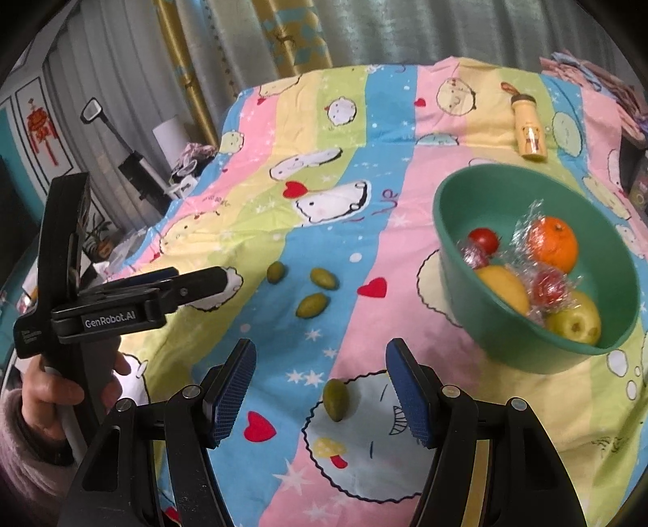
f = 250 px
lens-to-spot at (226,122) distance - 618 mm
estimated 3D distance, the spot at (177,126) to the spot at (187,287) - 1263 mm
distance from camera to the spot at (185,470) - 40 mm
